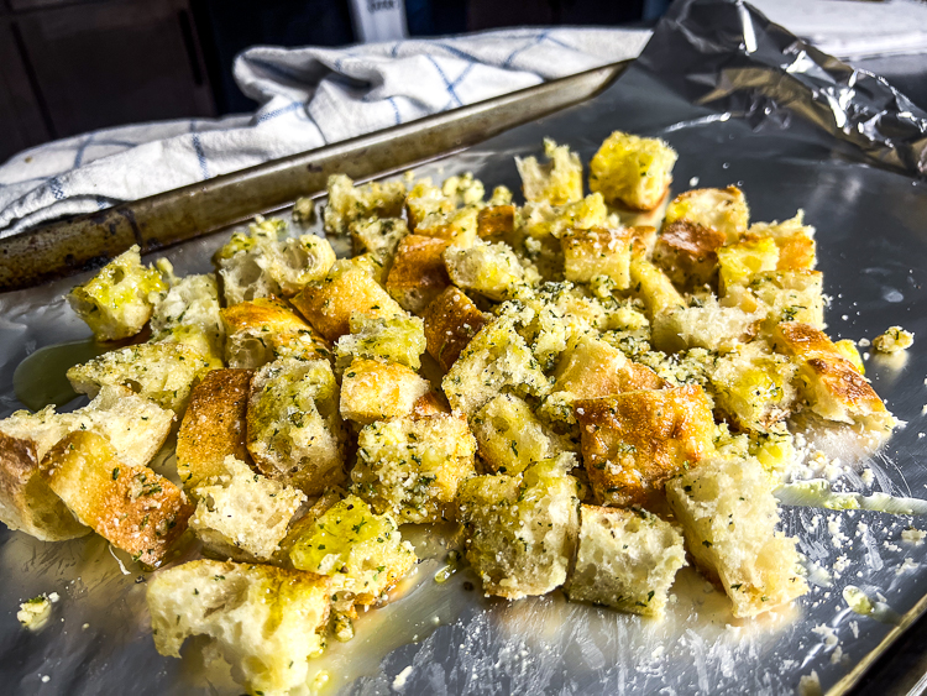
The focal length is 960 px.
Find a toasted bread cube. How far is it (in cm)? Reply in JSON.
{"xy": [737, 533], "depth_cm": 20.5}
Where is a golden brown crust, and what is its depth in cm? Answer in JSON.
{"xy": [116, 496], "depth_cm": 21.5}
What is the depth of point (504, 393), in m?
0.235
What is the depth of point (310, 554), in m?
0.205
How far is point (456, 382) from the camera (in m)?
0.237
